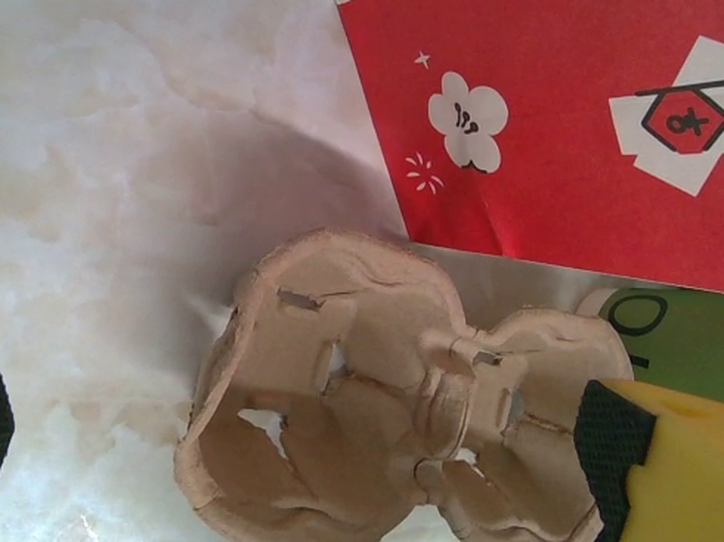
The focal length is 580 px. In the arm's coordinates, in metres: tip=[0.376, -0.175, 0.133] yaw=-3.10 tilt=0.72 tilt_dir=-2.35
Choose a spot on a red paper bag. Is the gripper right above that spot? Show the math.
Red paper bag: pixel (579, 84)
Going straight down, the gripper lands at: (103, 297)
Gap right in the picture ≈ 0.101 m
Gap up in the picture ≈ 0.064 m
Picture right, in the arm's axes = (cos(yaw), sin(yaw)) = (cos(-3.10), sin(-3.10)) = (-0.999, -0.042)
Picture up, in the arm's axes = (-sin(yaw), cos(yaw)) = (0.042, -0.999)
Move = gap right × picture right + gap up × picture up = 0.101 × (-0.999, -0.042) + 0.064 × (0.042, -0.999) = (-0.098, -0.068) m
Target = tip + move = (0.376, -0.175) + (-0.098, -0.068) = (0.278, -0.243) m
Distance to move = √((-0.098)² + (-0.068)²) = 0.119 m
Lined up (within 0.02 m)? 0.119 ≥ 0.02, so no
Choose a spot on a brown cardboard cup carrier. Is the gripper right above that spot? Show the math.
Brown cardboard cup carrier: pixel (395, 409)
Going straight down, the gripper lands at: (103, 297)
Gap right in the picture ≈ 0.103 m
Gap up in the picture ≈ -0.048 m
Picture right, in the arm's axes = (cos(yaw), sin(yaw)) = (cos(-3.10), sin(-3.10)) = (-0.999, -0.042)
Picture up, in the arm's axes = (-sin(yaw), cos(yaw)) = (0.042, -0.999)
Move = gap right × picture right + gap up × picture up = 0.103 × (-0.999, -0.042) + (-0.048) × (0.042, -0.999) = (-0.105, 0.044) m
Target = tip + move = (0.376, -0.175) + (-0.105, 0.044) = (0.271, -0.131) m
Distance to move = √((-0.105)² + 0.044²) = 0.114 m
Lined up (within 0.02 m)? 0.114 ≥ 0.02, so no
